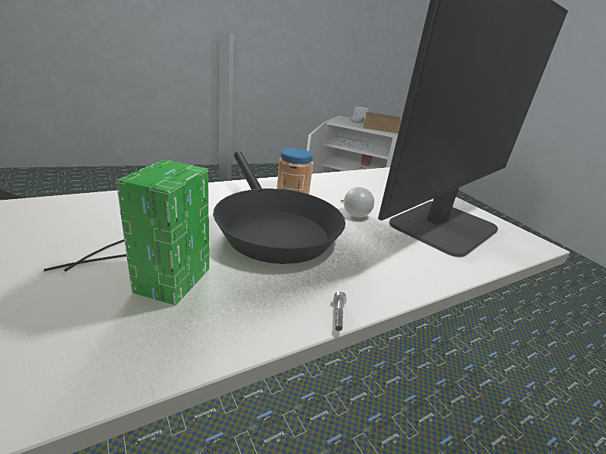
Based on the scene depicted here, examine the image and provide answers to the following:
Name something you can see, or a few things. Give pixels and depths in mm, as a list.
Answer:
- bolt (339, 303): 485 mm
- jar (295, 170): 772 mm
- box (165, 228): 413 mm
- ball (358, 202): 729 mm

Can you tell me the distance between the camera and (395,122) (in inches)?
81.46

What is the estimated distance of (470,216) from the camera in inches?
32.55

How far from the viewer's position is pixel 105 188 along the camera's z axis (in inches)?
100.27

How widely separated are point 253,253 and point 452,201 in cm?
46.4

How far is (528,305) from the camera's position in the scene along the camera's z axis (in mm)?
1871

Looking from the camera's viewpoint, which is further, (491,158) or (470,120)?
(491,158)

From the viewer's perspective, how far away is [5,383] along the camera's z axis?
0.34 metres

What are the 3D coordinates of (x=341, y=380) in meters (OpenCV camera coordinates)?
(0.143, 0.575, 1.317)

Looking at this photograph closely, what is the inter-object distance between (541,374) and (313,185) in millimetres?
1313

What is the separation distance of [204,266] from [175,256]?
0.300ft

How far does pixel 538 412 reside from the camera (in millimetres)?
1293

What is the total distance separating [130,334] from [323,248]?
30.8 centimetres

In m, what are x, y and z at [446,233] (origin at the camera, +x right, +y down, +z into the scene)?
(0.298, 0.013, 0.730)

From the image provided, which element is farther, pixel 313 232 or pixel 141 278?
pixel 313 232

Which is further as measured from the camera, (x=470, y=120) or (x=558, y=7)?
(x=558, y=7)

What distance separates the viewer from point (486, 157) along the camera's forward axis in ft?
2.54

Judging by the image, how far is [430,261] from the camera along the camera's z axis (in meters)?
0.64
